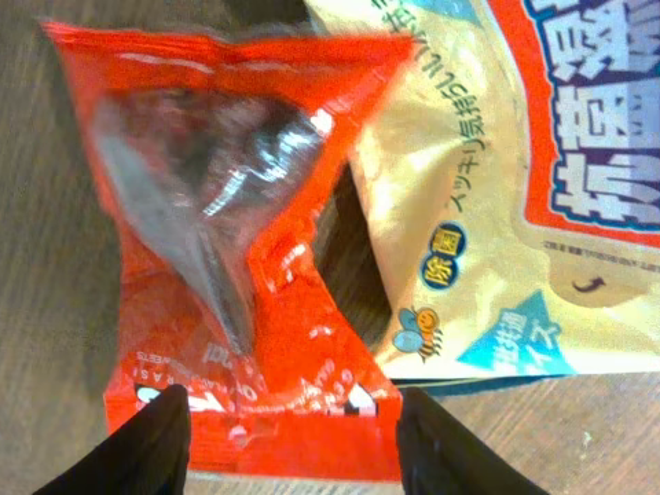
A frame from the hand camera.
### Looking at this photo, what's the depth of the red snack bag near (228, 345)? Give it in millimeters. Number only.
142

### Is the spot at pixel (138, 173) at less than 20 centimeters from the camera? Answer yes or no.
yes

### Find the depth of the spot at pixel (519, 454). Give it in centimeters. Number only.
19.8

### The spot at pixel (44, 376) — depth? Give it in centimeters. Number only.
19.4

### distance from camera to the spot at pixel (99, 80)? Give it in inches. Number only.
5.3

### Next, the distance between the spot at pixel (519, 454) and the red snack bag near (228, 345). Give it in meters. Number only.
0.139

